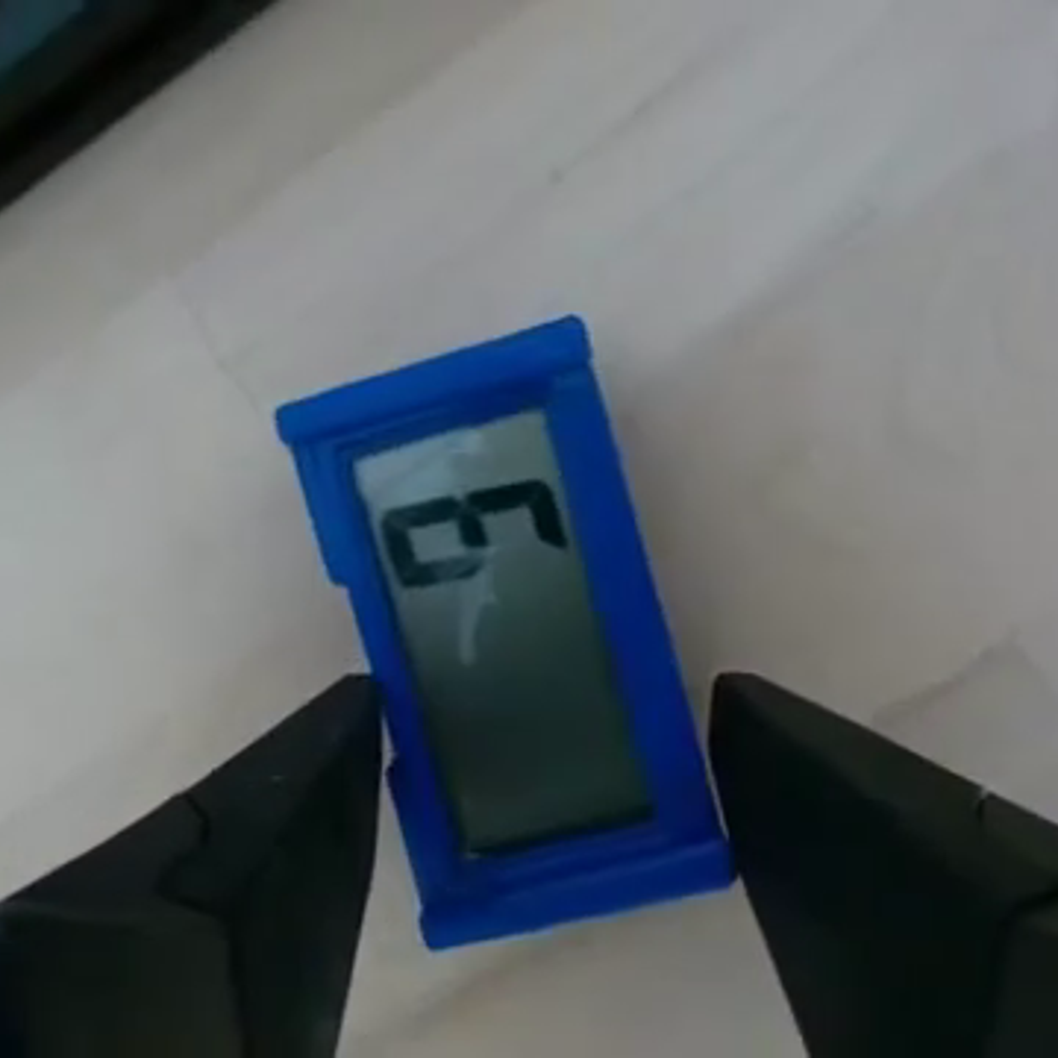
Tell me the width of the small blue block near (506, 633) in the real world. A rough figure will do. 3cm
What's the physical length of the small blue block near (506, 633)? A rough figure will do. 6cm
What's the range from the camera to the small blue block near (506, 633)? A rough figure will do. 10cm
